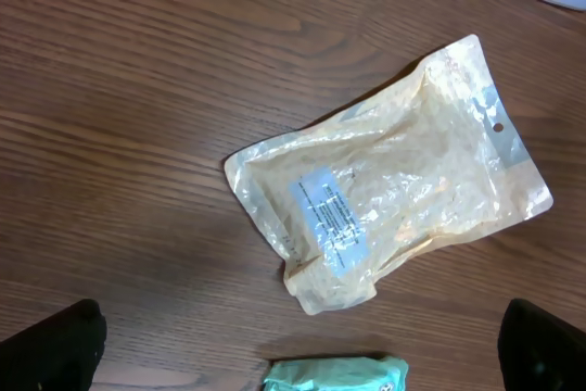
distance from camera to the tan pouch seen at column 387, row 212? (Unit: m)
0.264m.

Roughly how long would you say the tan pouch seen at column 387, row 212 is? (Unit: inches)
8.7in.

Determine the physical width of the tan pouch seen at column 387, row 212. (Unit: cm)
13.4cm.

